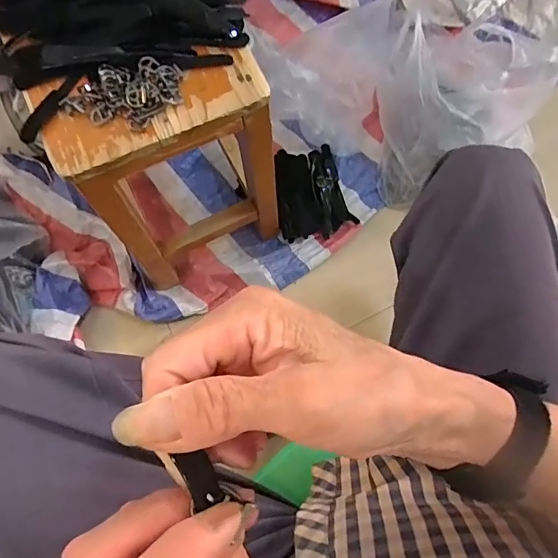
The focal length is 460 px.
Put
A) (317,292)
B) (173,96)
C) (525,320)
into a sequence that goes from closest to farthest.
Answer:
(525,320)
(173,96)
(317,292)

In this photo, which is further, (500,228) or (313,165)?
(313,165)

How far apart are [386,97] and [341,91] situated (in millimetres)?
77

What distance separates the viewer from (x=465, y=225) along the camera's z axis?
1.337 feet

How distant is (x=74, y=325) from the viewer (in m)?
0.719

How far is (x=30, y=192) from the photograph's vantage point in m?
0.848

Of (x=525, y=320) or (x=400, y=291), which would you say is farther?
(x=400, y=291)

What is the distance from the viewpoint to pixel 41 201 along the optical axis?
0.845 meters

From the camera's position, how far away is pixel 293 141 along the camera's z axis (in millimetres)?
887

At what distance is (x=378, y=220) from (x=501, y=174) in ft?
1.352

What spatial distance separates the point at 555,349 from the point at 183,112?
1.309 feet

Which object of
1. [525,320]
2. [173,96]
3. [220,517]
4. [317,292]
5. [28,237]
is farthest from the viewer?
[317,292]

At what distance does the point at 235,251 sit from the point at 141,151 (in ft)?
1.279

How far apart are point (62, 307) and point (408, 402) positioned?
0.680 metres

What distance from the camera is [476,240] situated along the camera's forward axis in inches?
15.92

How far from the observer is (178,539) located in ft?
0.480

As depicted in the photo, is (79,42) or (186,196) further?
(186,196)

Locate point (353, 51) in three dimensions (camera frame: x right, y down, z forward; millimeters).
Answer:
(128, -394, 795)

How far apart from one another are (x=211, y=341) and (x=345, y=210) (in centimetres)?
69.7

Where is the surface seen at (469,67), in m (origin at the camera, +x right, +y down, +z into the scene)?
(0.305, -0.338, 0.734)

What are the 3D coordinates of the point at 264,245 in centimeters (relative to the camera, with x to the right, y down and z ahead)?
(-2.6, -6.0, 82.4)

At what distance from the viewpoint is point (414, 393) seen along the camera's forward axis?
170 millimetres

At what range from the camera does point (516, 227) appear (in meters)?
0.403
